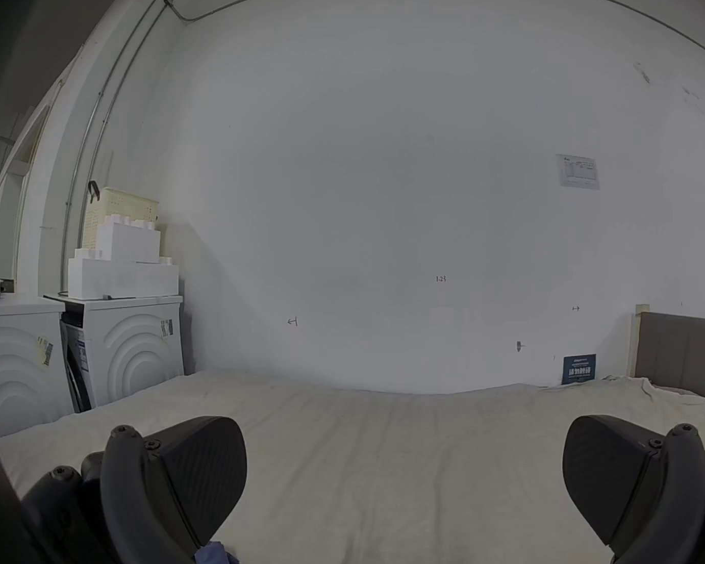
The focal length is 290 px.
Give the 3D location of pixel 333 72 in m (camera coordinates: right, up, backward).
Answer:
(-0.145, 1.091, -1.268)

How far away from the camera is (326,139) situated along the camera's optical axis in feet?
4.148

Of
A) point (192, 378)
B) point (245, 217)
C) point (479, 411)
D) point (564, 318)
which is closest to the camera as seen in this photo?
point (479, 411)

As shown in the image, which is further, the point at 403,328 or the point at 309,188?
the point at 309,188

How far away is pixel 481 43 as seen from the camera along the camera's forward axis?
107.8cm

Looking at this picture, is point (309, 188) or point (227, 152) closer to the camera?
point (309, 188)

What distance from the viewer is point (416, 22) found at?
3.821ft

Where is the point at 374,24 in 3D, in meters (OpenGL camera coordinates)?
(0.049, 1.468, -1.222)

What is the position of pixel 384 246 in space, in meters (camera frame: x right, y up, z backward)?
(0.133, 0.150, -1.189)

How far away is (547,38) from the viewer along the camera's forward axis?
0.978 meters

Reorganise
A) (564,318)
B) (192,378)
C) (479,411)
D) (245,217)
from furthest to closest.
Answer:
(245,217) → (192,378) → (564,318) → (479,411)

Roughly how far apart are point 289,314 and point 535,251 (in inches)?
43.59

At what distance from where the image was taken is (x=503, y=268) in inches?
42.04

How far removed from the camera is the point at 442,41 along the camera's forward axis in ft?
3.706

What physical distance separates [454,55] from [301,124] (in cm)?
86.4

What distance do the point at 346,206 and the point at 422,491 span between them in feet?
3.543

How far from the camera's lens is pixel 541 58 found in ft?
3.268

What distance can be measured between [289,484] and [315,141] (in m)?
1.334

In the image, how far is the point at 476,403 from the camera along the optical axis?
902mm

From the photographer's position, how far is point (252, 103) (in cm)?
138.3

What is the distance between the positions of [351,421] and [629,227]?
4.808 feet

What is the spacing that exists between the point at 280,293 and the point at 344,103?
96.0 centimetres
